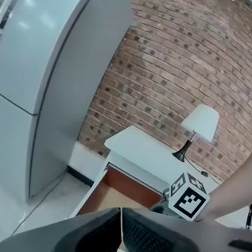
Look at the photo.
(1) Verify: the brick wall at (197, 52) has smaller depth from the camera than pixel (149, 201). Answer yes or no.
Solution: No.
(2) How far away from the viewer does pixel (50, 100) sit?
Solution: 52.6 cm.
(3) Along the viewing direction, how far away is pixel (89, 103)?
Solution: 95.1 cm.
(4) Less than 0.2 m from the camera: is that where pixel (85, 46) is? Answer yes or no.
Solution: No.
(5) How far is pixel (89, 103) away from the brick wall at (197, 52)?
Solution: 95.8 cm.
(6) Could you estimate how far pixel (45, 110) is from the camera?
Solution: 51.8 cm.
